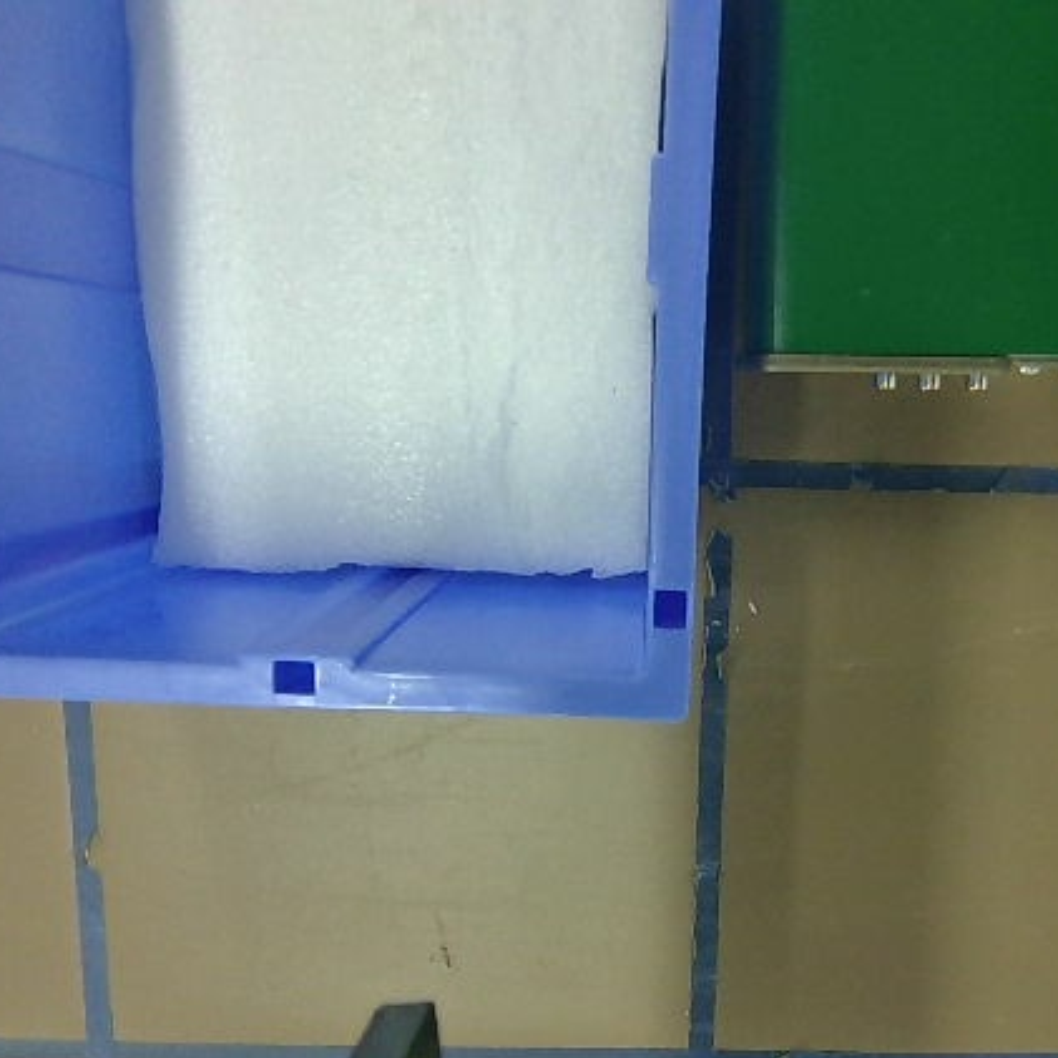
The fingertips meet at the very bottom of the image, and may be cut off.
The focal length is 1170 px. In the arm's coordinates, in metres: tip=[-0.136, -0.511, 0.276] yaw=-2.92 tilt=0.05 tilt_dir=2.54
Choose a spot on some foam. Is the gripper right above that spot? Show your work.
Foam: at (395, 189)
Spot straight below the gripper: (708, 648)
Offset right in the image ≈ -0.100 m
Offset up in the image ≈ 0.160 m
Image right, in the arm's axes = (cos(yaw), sin(yaw)) = (cos(-2.92), sin(-2.92)) = (-0.976, -0.220)
Image up, in the arm's axes = (-sin(yaw), cos(yaw)) = (0.220, -0.976)
Move = offset right × image right + offset up × image up = -0.100 × (-0.976, -0.220) + 0.160 × (0.220, -0.976) = (0.133, -0.134) m
Target = tip + move = (-0.136, -0.511) + (0.133, -0.134) = (-0.003, -0.645) m
Distance to move = √(0.133² + (-0.134)²) = 0.189 m
Lined up (within 0.02 m)? 0.189 ≥ 0.02, so no
